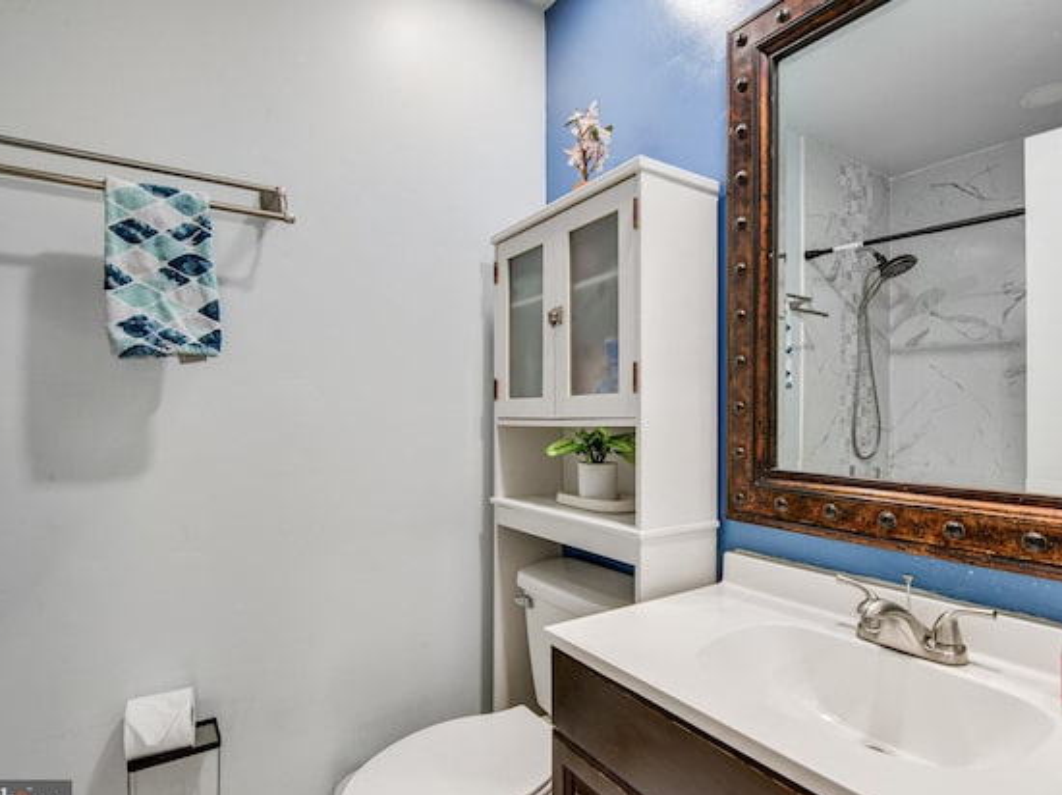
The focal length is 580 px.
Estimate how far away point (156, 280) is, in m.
1.18
